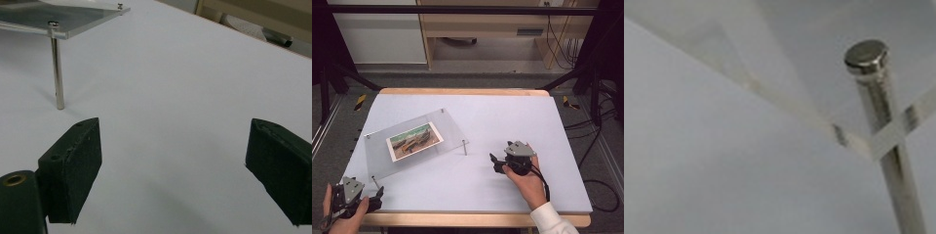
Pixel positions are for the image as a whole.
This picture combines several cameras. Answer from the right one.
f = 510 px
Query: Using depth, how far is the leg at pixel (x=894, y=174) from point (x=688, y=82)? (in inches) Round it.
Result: ~4 in
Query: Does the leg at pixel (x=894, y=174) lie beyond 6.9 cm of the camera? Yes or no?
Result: Yes
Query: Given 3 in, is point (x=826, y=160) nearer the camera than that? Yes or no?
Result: No
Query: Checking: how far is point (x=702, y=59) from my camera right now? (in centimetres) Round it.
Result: ~20 cm
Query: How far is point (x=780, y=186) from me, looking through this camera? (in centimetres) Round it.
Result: ~16 cm
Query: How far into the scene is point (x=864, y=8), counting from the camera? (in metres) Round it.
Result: ~0.20 m
